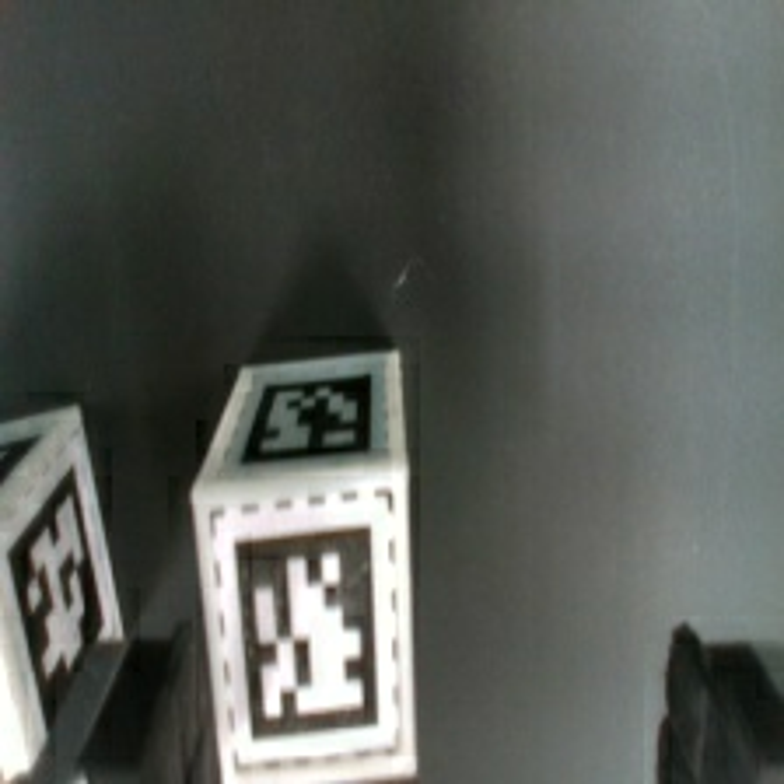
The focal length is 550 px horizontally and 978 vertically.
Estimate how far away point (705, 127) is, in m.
0.10
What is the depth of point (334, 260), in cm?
10.4
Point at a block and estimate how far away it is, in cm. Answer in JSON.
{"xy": [299, 495], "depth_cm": 7.9}
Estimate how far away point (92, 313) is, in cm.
10.4
